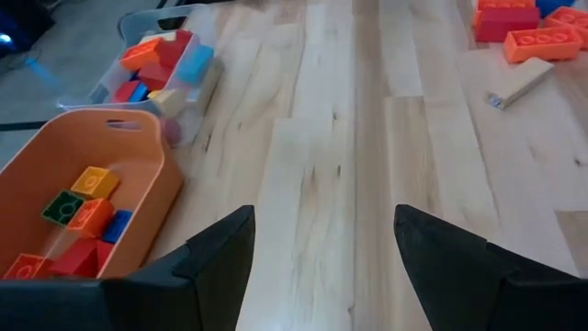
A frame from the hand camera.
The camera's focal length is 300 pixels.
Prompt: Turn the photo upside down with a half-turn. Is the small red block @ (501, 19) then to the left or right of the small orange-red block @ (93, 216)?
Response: left

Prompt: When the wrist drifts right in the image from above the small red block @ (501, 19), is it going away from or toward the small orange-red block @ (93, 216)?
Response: away from

